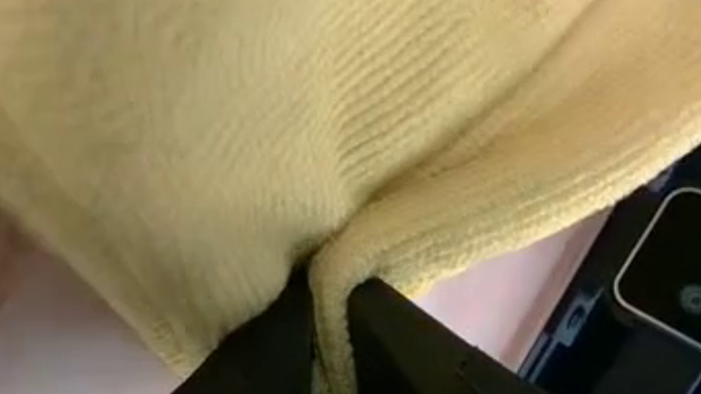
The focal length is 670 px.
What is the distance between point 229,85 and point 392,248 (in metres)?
0.04

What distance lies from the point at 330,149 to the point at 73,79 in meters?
0.04

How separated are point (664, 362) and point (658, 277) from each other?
0.093 ft

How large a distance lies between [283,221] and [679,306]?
19.1 centimetres

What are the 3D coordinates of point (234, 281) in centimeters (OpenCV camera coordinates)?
(-1.7, 1.2, 9.3)

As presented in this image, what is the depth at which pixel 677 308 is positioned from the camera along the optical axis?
0.24 meters

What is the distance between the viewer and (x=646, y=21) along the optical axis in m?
0.13

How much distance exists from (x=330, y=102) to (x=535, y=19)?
4.3cm

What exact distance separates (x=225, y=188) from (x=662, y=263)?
20.3 cm

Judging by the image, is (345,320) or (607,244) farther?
(607,244)

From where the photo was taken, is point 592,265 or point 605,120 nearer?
point 605,120

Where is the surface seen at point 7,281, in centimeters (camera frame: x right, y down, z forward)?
(-4.5, 1.1, 8.2)

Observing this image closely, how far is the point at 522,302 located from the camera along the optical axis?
0.23m

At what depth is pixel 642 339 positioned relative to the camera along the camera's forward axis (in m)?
0.24

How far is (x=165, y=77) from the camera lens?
78 millimetres

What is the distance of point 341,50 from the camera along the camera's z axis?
9.6 cm

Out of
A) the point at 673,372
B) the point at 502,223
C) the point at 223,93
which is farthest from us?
the point at 673,372

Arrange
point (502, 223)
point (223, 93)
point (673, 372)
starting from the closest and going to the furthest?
point (223, 93) < point (502, 223) < point (673, 372)

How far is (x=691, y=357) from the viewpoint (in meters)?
0.23

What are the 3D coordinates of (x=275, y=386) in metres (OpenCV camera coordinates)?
(-0.008, 0.019, 0.066)

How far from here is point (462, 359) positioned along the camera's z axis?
7.5 cm

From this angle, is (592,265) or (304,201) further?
(592,265)

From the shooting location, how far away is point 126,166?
79mm
